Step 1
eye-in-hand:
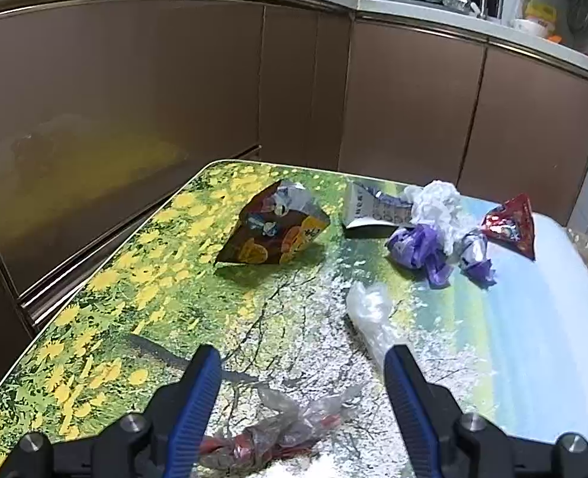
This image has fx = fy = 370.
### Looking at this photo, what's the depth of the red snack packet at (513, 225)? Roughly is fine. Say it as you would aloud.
Sixteen inches

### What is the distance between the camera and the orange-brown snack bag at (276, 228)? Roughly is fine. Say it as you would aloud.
Thirteen inches

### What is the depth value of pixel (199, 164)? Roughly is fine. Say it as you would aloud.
Twenty-three inches

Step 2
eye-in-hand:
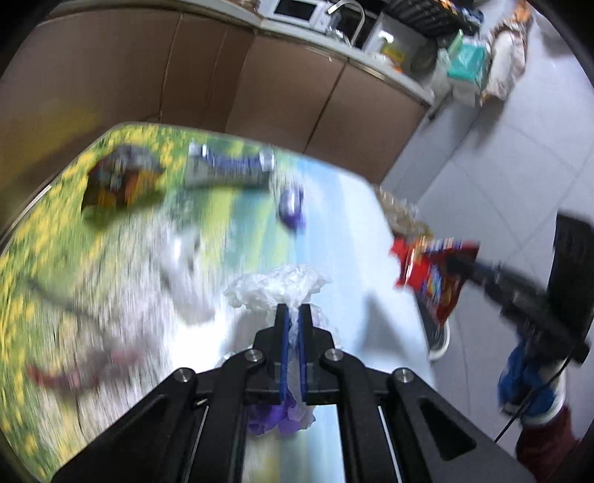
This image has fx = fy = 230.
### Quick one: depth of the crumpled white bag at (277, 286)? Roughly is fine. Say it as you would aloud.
Five inches

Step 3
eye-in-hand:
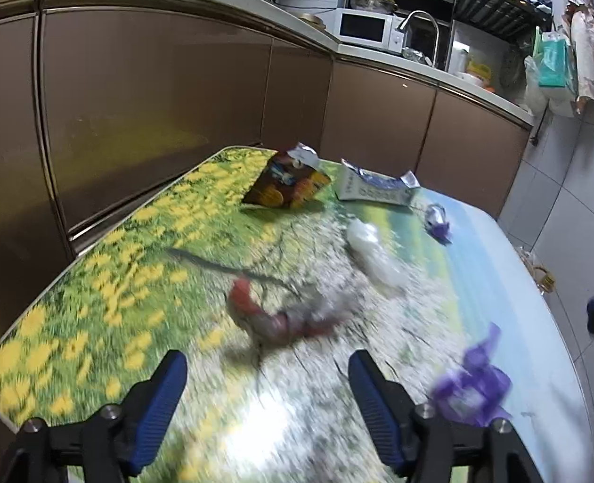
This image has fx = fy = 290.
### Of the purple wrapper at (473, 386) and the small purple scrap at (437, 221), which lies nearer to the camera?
The purple wrapper

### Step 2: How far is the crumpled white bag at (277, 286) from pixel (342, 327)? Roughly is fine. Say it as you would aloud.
Five inches

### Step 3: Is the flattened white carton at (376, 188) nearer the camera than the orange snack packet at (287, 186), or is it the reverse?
The orange snack packet

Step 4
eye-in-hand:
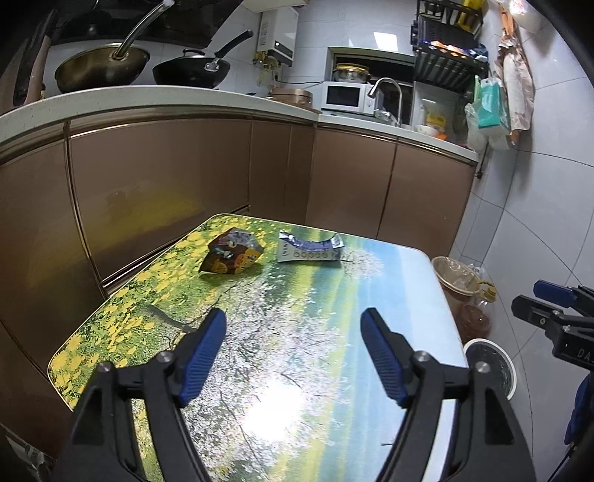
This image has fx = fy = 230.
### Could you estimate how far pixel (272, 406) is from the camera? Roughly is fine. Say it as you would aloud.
Eight inches

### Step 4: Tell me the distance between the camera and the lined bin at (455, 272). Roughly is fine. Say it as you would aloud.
Thirty-four inches

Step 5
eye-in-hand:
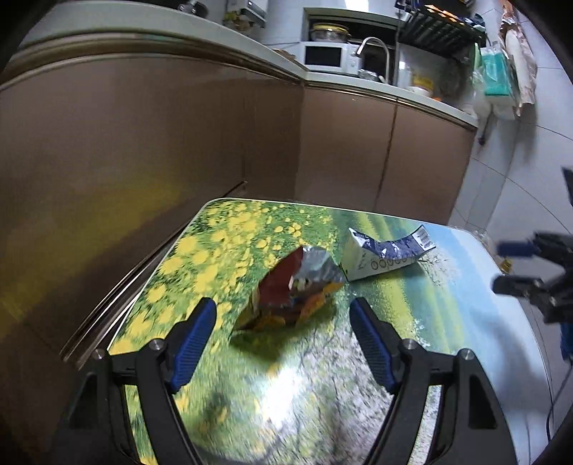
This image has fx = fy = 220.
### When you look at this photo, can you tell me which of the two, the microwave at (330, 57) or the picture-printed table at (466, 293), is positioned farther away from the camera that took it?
The microwave

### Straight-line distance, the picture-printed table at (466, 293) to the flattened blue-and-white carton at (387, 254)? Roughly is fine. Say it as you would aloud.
Six inches

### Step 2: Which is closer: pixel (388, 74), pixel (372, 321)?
Pixel (372, 321)

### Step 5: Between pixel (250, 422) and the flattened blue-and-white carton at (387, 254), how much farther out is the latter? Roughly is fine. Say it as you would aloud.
Five inches

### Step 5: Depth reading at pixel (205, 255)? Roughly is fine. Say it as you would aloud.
Eleven inches

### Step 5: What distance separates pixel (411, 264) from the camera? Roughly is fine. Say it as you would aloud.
Eleven inches

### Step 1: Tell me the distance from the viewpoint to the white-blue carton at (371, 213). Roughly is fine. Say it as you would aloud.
Sixteen inches

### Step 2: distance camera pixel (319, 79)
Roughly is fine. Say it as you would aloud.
Thirty-three inches

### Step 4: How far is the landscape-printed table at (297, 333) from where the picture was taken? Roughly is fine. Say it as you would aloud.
Twelve inches

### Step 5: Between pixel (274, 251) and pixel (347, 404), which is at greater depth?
Pixel (274, 251)

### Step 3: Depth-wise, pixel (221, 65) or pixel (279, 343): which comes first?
Pixel (279, 343)

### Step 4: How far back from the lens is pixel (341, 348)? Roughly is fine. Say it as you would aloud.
Eleven inches

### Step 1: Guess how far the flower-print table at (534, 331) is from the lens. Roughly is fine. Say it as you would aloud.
Eleven inches

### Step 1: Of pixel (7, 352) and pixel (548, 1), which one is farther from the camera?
Pixel (548, 1)

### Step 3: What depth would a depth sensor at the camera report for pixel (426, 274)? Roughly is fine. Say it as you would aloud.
Twelve inches

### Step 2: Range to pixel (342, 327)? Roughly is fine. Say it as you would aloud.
Nine inches

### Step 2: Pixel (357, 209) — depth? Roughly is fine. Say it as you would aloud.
Fifteen inches

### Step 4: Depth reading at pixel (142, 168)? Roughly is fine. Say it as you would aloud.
Fifteen inches

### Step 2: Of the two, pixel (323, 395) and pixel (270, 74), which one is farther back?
Pixel (270, 74)

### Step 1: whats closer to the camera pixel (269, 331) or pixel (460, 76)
Pixel (269, 331)

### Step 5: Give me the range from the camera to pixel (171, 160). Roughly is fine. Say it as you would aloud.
Twelve inches

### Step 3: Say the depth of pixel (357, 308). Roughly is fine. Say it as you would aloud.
Nine inches

